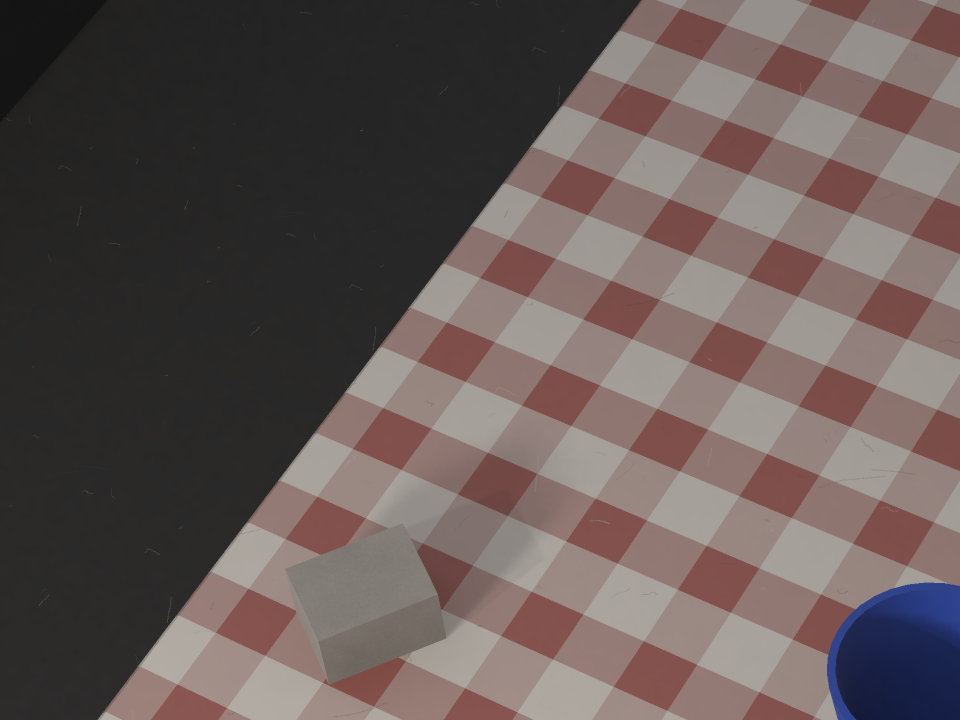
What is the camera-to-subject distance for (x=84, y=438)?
2.515 m

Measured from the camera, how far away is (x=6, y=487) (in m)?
2.493

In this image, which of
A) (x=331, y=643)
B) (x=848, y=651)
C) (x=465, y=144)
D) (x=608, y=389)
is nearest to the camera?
(x=848, y=651)

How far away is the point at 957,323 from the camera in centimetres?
135.7

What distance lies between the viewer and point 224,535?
2445 mm

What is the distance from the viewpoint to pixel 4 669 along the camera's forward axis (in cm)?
239.1

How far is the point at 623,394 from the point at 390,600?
149mm

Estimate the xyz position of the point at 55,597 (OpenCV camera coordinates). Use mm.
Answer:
(-309, 173, 2426)

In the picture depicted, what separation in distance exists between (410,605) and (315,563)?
0.141ft

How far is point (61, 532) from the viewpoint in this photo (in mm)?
2462

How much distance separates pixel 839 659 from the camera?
3.826 feet

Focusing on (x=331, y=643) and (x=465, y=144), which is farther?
(x=465, y=144)

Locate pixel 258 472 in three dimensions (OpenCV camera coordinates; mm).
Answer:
(-165, 84, 2478)

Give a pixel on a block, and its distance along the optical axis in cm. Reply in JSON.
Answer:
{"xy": [366, 603], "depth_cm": 126.3}

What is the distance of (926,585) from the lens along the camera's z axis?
1177 millimetres

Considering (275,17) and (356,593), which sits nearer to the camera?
(356,593)

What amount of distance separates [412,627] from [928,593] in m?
0.208
